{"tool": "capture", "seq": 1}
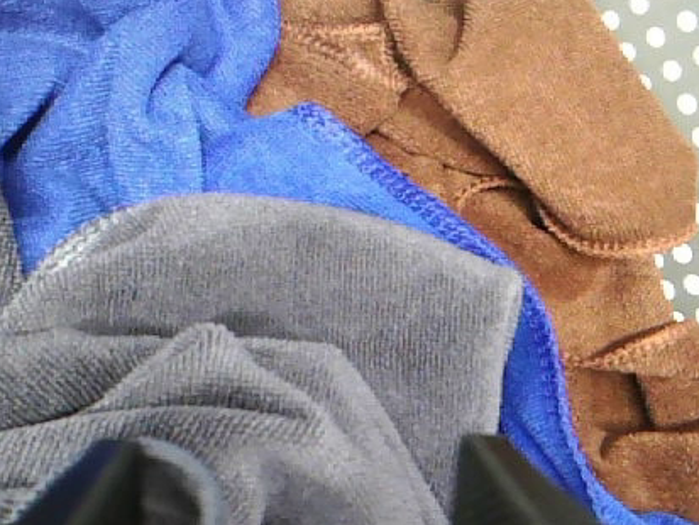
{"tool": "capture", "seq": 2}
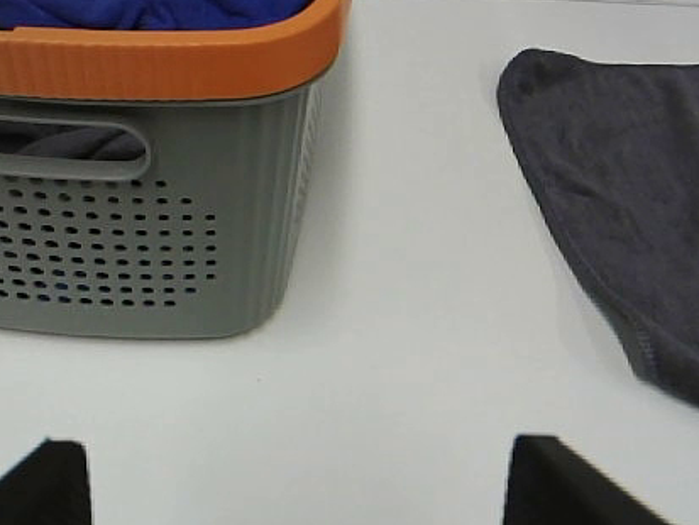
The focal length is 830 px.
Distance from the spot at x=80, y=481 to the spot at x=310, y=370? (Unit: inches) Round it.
13in
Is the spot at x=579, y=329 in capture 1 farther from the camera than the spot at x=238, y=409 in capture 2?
nope
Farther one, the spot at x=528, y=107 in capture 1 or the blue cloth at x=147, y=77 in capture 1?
the spot at x=528, y=107 in capture 1
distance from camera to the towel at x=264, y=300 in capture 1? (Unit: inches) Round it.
8in
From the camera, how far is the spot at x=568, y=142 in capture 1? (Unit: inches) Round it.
9in
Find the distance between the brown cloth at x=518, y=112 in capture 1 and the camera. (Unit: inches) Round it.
9in
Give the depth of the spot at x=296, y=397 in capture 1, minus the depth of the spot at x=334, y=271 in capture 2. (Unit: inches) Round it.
-13in
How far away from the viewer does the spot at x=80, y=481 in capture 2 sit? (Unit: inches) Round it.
4in
